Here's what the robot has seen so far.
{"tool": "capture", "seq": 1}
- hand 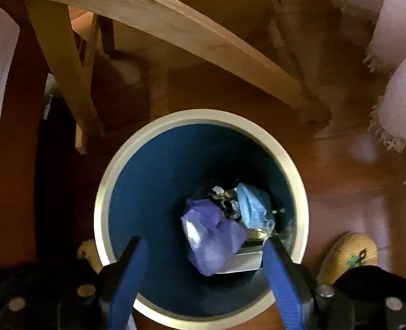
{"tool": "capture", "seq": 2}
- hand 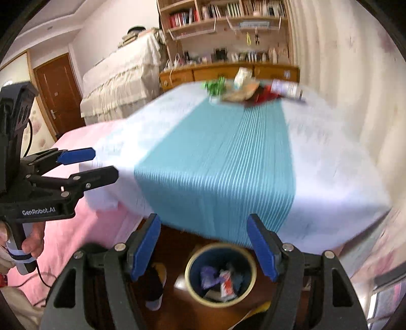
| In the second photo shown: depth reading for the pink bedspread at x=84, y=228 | 353 mm. |
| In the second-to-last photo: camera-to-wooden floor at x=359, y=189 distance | 388 mm. |
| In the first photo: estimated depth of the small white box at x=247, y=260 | 356 mm. |
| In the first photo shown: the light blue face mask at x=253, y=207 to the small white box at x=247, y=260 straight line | 88 mm. |
